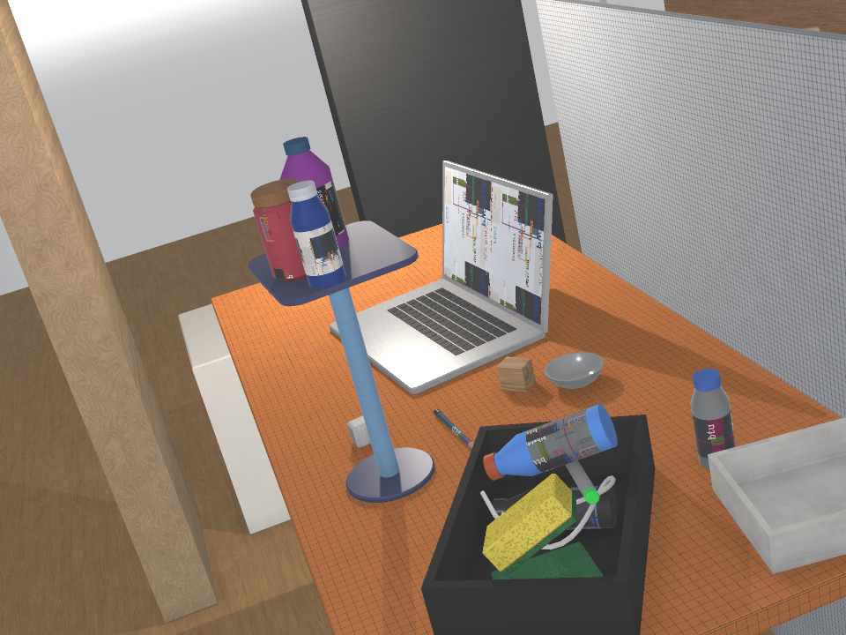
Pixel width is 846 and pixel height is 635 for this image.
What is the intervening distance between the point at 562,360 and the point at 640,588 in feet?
1.702

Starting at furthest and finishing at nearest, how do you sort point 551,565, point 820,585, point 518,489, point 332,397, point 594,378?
1. point 332,397
2. point 594,378
3. point 518,489
4. point 551,565
5. point 820,585

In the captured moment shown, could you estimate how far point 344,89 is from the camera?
2341 mm

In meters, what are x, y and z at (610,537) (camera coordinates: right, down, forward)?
(0.204, 0.239, 1.173)

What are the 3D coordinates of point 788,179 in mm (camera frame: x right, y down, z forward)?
(517, -195, 1526)

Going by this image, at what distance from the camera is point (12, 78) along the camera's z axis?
2078 millimetres

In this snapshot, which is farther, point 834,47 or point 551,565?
point 834,47

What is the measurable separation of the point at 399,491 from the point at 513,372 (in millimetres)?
272

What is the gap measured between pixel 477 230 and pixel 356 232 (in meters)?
0.506

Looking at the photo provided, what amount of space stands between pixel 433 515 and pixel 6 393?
3.255 meters

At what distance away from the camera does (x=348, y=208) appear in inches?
209.32

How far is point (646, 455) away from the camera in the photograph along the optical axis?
1.213m

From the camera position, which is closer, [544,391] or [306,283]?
[306,283]

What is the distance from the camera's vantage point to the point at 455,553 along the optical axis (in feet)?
3.714

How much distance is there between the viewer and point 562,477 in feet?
4.265

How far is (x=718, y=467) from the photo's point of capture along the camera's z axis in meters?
1.169

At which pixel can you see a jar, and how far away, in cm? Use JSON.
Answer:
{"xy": [278, 229], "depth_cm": 119.8}

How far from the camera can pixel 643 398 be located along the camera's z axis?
143.2cm
